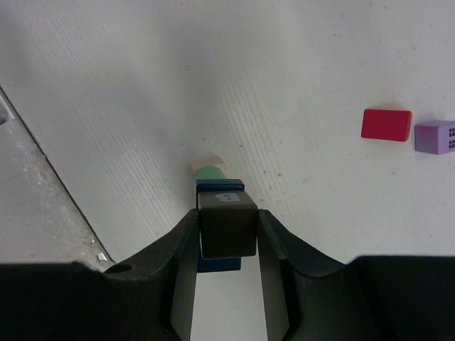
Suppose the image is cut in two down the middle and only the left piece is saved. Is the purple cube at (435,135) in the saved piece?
No.
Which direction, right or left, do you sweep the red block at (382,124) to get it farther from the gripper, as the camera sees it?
Right.
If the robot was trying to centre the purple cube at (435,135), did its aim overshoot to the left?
Yes.
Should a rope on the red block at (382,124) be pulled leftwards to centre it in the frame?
Yes.
